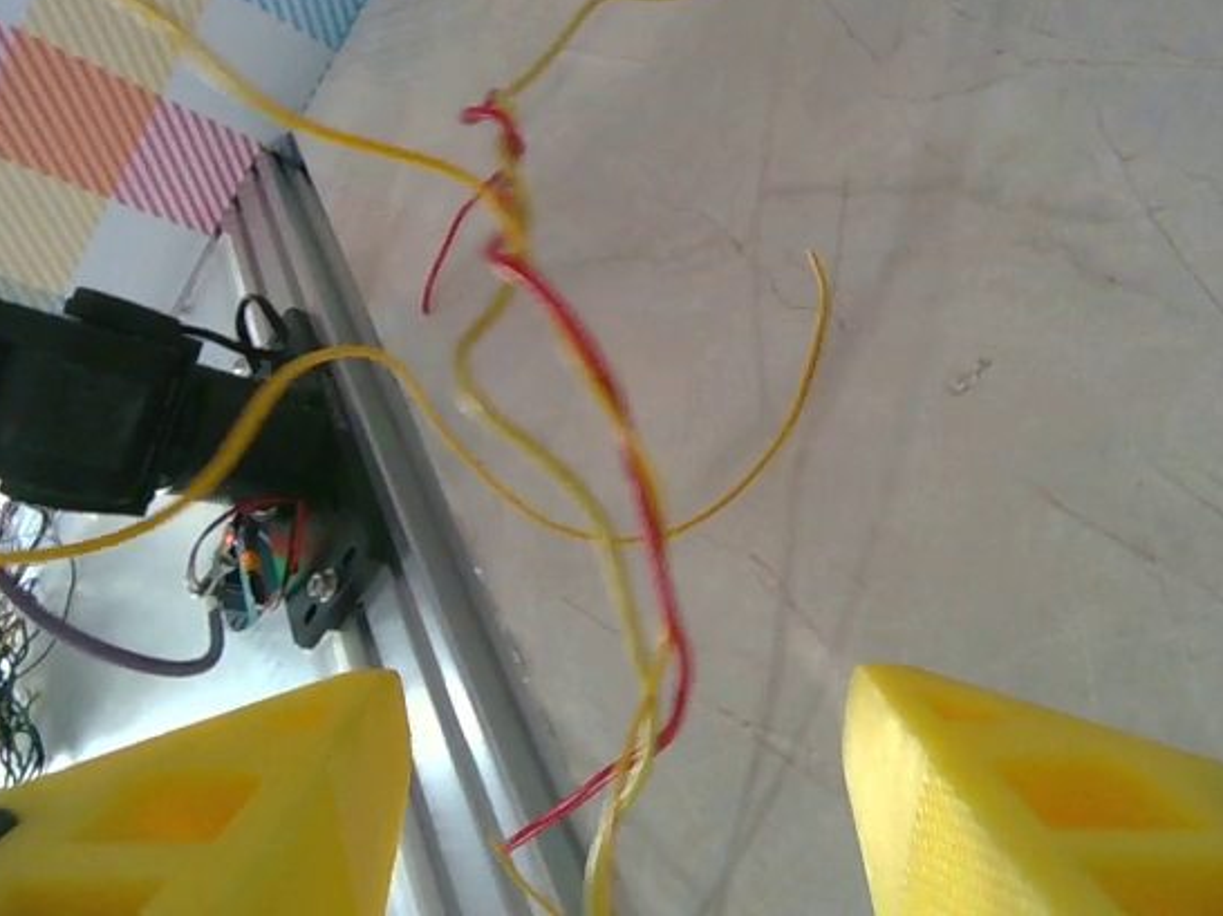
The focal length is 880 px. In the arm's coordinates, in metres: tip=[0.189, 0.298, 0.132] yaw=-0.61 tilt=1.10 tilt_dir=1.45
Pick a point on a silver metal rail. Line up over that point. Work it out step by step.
Silver metal rail: at (482, 749)
Going straight down, the gripper lands at: (1046, 748)
Gap right in the image ≈ -0.182 m
Gap up in the image ≈ 0.008 m
Image right, in the arm's axes = (cos(yaw), sin(yaw)) = (cos(-0.61), sin(-0.61)) = (0.820, -0.573)
Image up, in the arm's axes = (-sin(yaw), cos(yaw)) = (0.573, 0.820)
Move = gap right * image right + gap up * image up = -0.182 * (0.820, -0.573) + 0.008 * (0.573, 0.820) = (-0.145, 0.111) m
Goal = tip + move = (0.189, 0.298) + (-0.145, 0.111) = (0.044, 0.409) m
Distance to move = sqrt((-0.145)^2 + 0.111^2) = 0.183 m
Lined up to begin with (within 0.02 m)? 0.183 >= 0.02, so no
